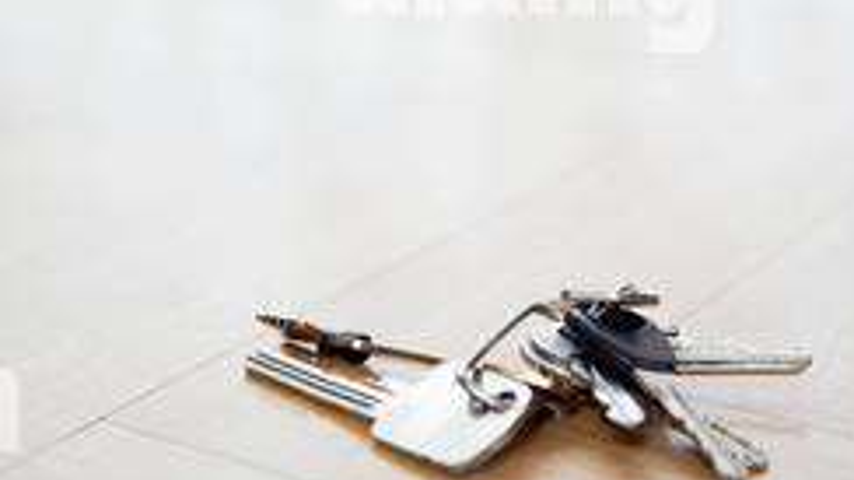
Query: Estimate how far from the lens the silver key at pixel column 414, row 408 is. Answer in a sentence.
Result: The z-distance from the camera to the silver key at pixel column 414, row 408 is 692 mm.
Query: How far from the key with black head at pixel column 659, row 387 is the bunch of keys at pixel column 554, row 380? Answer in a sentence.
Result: The key with black head at pixel column 659, row 387 lies at a distance from the bunch of keys at pixel column 554, row 380 of about 25 mm.
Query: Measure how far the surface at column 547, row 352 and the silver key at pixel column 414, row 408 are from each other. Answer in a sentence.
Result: The real-world distance between the surface at column 547, row 352 and the silver key at pixel column 414, row 408 is approximately 39 mm.
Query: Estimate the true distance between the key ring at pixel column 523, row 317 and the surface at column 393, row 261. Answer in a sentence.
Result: The actual distance between the key ring at pixel column 523, row 317 and the surface at column 393, row 261 is close to 99 mm.
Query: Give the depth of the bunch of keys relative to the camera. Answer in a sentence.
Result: From where the picture was taken, the bunch of keys is about 705 mm away.
